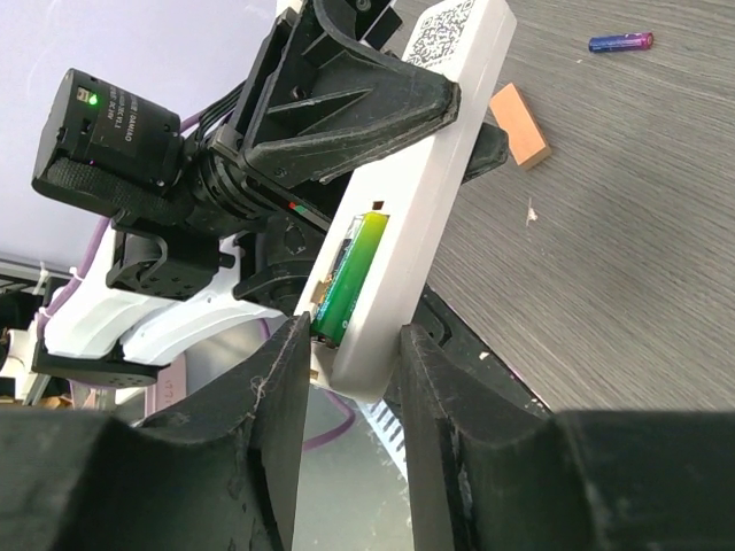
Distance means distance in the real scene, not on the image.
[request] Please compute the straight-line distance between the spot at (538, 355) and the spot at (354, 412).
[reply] 185 millimeters
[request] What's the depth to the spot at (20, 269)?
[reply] 594 millimeters
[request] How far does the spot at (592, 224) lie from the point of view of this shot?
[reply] 352 millimeters
